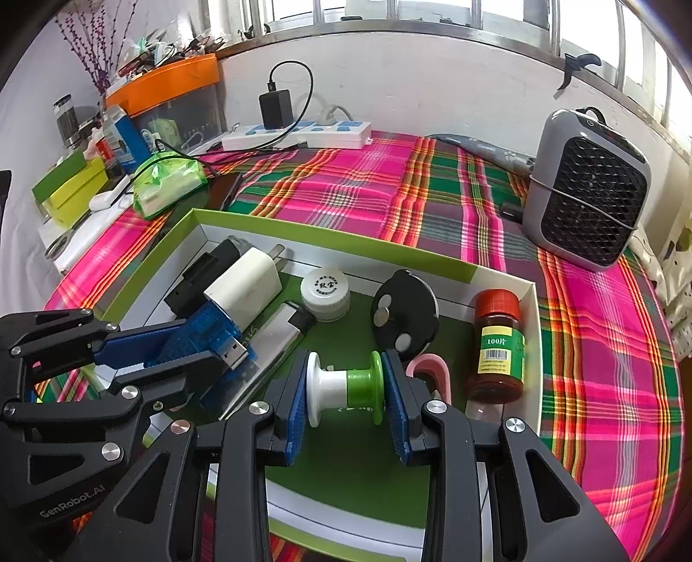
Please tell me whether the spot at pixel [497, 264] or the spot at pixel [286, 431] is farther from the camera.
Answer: spot at pixel [497, 264]
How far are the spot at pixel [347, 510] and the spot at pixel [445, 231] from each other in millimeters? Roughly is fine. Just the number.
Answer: 210
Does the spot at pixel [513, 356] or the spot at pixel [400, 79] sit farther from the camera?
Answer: spot at pixel [400, 79]
